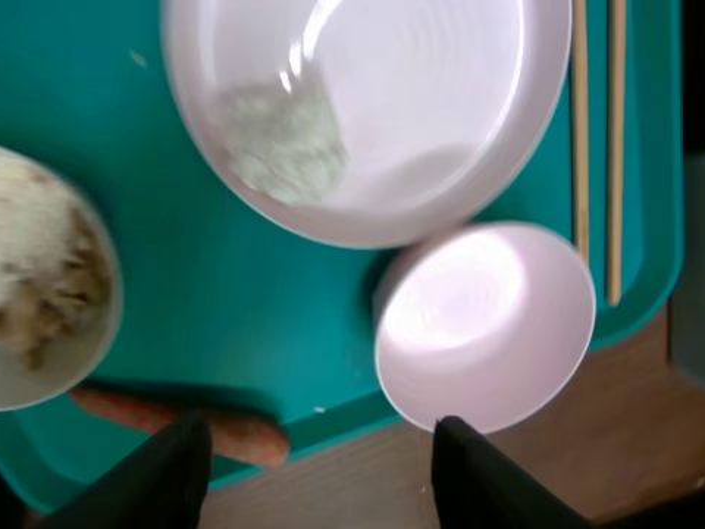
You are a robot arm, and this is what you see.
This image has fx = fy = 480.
I'd like the distance from the camera to the surface at <467, 256>. Spell it out. Answer: Eleven inches.
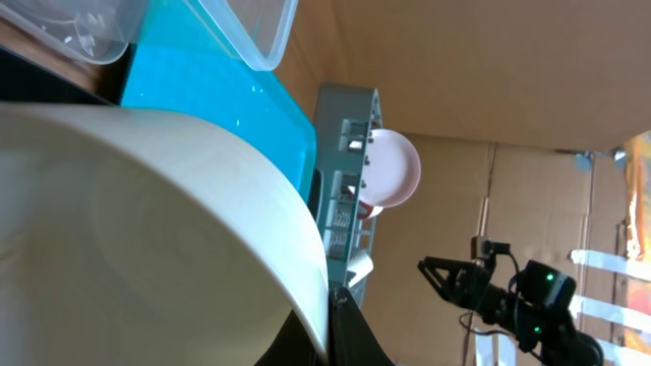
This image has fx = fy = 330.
I'd like the distance from the camera to the surface at <512, 217>. Spell it out. Answer: Forty-two inches.
